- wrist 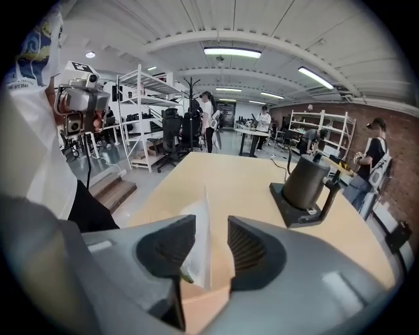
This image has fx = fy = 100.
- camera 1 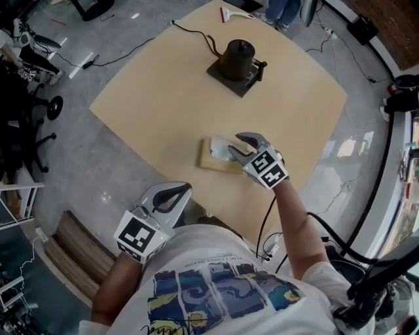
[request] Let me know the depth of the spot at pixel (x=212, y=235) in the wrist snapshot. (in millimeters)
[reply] 215 mm
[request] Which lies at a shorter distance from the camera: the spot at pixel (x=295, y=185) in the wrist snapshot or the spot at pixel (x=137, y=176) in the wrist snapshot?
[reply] the spot at pixel (x=295, y=185) in the wrist snapshot
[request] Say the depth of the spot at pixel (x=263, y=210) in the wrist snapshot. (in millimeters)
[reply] 283 mm
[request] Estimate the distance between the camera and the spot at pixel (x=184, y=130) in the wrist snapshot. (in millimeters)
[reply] 2288 mm
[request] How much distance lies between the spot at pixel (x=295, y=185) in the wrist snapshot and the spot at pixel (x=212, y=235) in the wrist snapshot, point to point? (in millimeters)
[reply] 281 mm
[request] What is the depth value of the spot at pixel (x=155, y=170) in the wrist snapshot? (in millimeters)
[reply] 1895 mm
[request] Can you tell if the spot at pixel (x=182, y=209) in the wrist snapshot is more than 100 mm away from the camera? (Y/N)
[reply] Y
